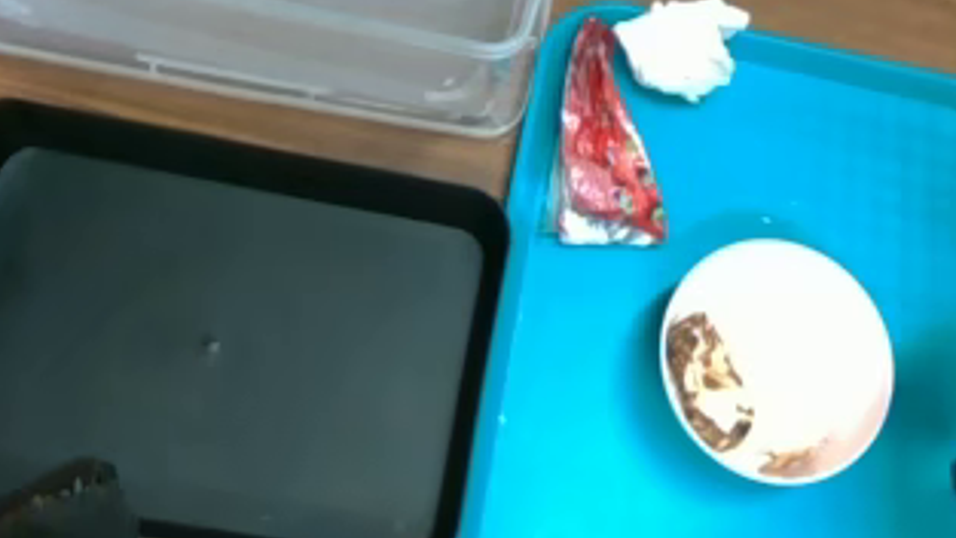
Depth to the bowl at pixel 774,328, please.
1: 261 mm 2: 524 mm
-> 2
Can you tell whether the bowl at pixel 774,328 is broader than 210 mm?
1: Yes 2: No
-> 2
